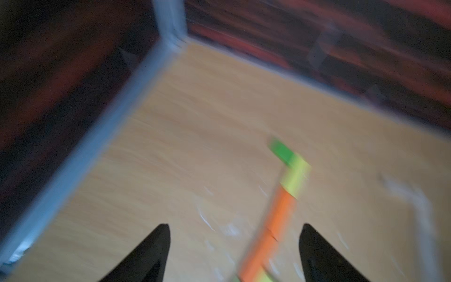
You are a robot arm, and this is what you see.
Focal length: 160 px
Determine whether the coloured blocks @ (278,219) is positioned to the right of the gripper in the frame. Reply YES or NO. YES
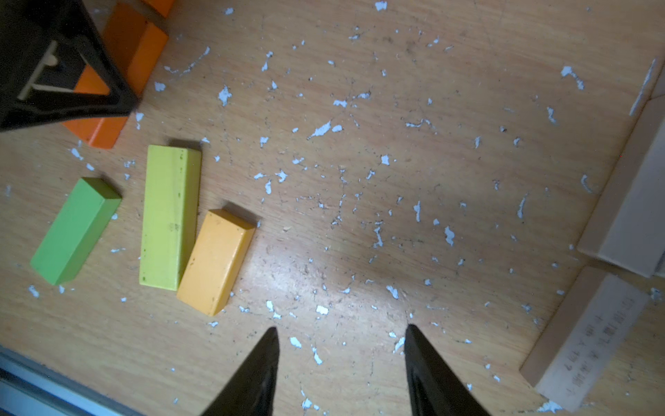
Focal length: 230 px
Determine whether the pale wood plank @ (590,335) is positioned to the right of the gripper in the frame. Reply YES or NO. YES
